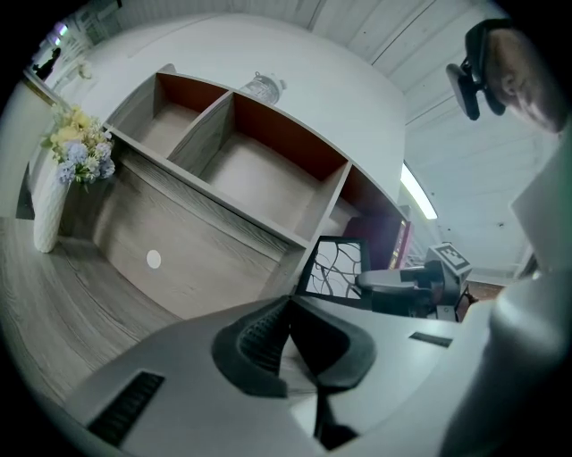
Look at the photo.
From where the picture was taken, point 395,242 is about 9.9 in away.
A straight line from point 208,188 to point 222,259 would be 7.2 in long.
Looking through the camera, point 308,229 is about 10.5 in away.
